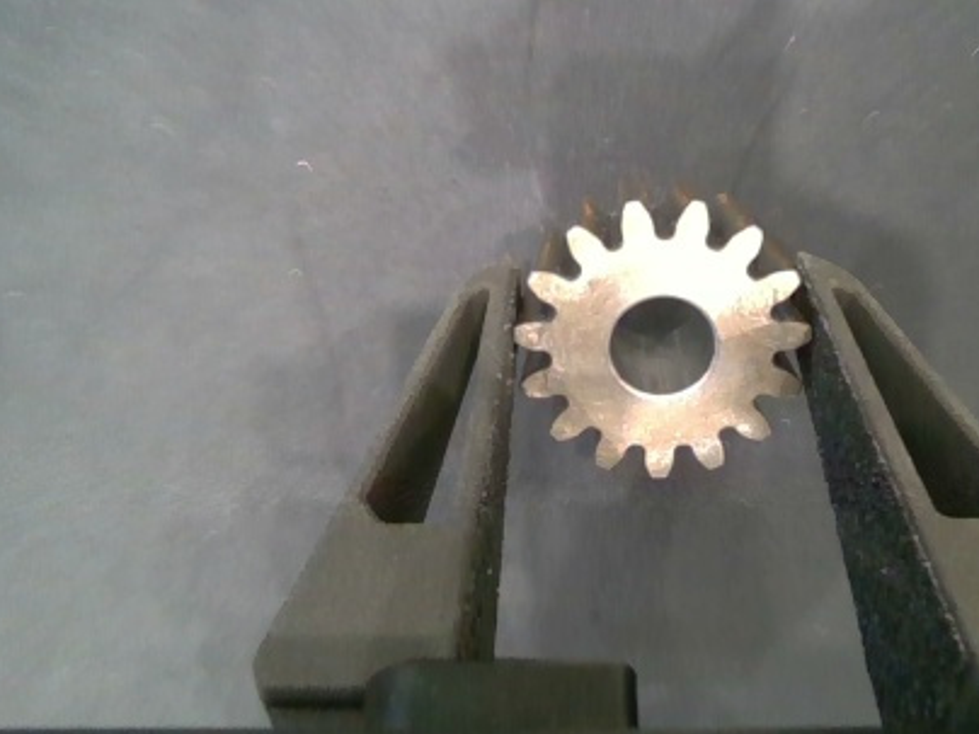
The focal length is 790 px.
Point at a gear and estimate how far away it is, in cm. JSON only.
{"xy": [691, 272], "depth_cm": 11.1}
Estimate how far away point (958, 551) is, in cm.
7.1
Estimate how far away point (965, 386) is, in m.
0.155
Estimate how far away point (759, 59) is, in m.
0.139
